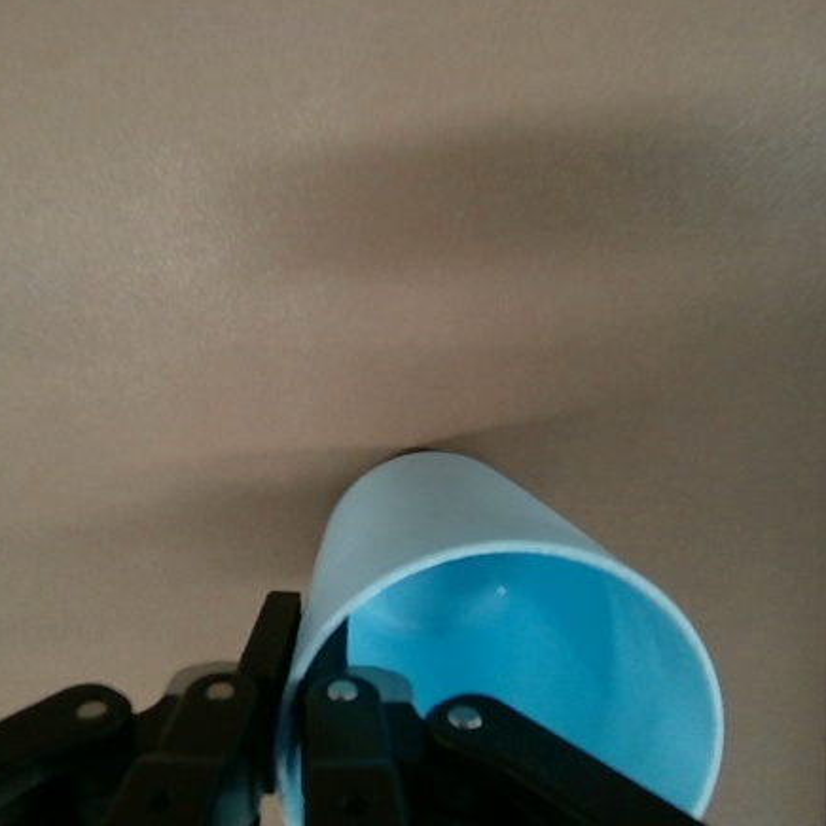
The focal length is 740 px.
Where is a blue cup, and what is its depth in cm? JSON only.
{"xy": [466, 590], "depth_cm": 20.6}
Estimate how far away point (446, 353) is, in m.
0.192
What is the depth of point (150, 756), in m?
0.096
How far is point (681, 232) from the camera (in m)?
0.182
